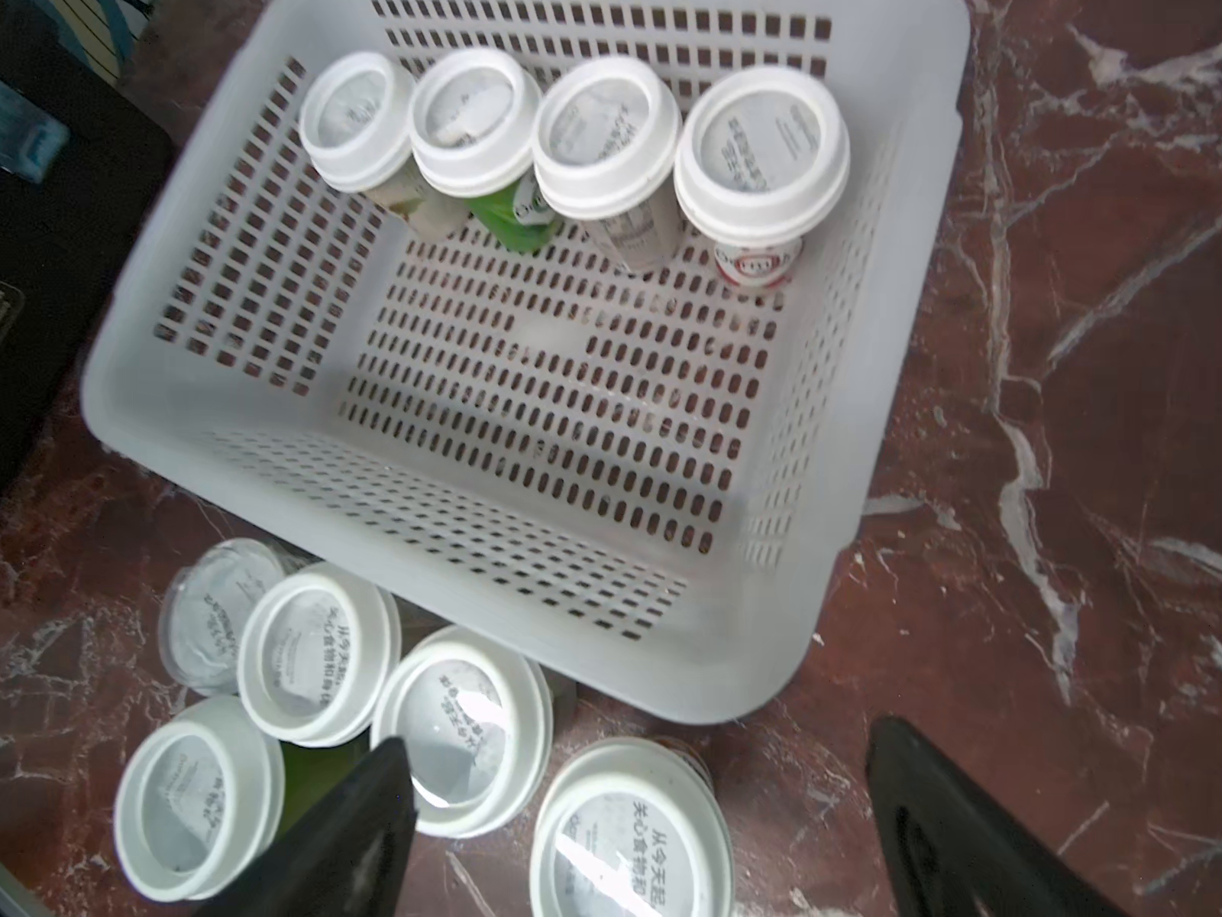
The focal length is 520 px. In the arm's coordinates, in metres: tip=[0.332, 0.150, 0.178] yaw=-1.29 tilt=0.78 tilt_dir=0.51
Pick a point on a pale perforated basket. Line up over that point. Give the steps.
Pale perforated basket: at (579, 450)
Spot straight below the gripper: (688, 697)
Offset right in the picture ≈ -0.072 m
Offset up in the picture ≈ 0.104 m
Picture right, in the arm's axes = (cos(yaw), sin(yaw)) = (cos(-1.29), sin(-1.29)) = (0.277, -0.961)
Picture up, in the arm's axes = (-sin(yaw), cos(yaw)) = (0.961, 0.277)
Move = offset right * picture right + offset up * picture up = -0.072 * (0.277, -0.961) + 0.104 * (0.961, 0.277) = (0.080, 0.098) m
Goal = tip + move = (0.332, 0.150) + (0.080, 0.098) = (0.412, 0.248) m
Distance to move = sqrt(0.080^2 + 0.098^2) = 0.127 m
Lined up already (within 0.02 m)? 0.127 >= 0.02, so no
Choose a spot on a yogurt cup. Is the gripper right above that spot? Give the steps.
Yogurt cup: at (762, 163)
Spot straight below the gripper: (688, 697)
Offset right in the picture ≈ 0.033 m
Offset up in the picture ≈ 0.194 m
Picture right, in the arm's axes = (cos(yaw), sin(yaw)) = (cos(-1.29), sin(-1.29)) = (0.277, -0.961)
Picture up, in the arm's axes = (-sin(yaw), cos(yaw)) = (0.961, 0.277)
Move = offset right * picture right + offset up * picture up = 0.033 * (0.277, -0.961) + 0.194 * (0.961, 0.277) = (0.196, 0.022) m
Goal = tip + move = (0.332, 0.150) + (0.196, 0.022) = (0.528, 0.172) m
Distance to move = sqrt(0.196^2 + 0.022^2) = 0.197 m
Lined up (within 0.02 m)? 0.197 >= 0.02, so no
